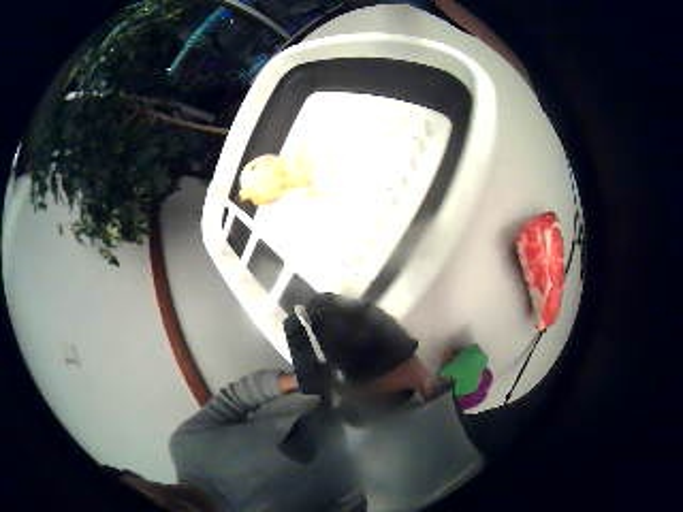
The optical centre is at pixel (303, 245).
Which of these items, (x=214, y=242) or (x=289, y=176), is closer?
(x=289, y=176)

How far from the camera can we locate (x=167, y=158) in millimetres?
528

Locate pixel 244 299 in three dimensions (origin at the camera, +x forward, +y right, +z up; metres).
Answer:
(0.201, -0.076, -0.072)

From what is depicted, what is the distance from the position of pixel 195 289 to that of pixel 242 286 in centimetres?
116.5

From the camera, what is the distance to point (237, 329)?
1.069 metres

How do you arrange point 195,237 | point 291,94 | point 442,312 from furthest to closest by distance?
point 195,237
point 291,94
point 442,312

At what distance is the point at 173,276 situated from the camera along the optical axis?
1027 mm

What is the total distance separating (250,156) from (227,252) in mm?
173

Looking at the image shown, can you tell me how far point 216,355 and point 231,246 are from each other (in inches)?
40.27

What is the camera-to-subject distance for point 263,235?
7.42 inches

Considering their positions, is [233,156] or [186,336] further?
[186,336]

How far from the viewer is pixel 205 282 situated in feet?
3.847

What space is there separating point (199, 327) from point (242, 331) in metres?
0.305

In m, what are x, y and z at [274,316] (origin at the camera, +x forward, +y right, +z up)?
(0.192, -0.035, -0.089)

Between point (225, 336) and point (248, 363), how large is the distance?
0.817 ft

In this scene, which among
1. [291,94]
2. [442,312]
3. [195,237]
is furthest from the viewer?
[195,237]

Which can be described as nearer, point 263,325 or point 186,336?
point 263,325

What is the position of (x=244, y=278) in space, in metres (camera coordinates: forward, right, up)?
(0.227, -0.084, -0.048)

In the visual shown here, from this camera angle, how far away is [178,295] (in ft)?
3.161

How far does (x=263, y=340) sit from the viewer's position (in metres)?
1.109

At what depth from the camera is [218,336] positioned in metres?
0.957

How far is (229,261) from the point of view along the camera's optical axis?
0.247 m

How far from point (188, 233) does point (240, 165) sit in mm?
1458
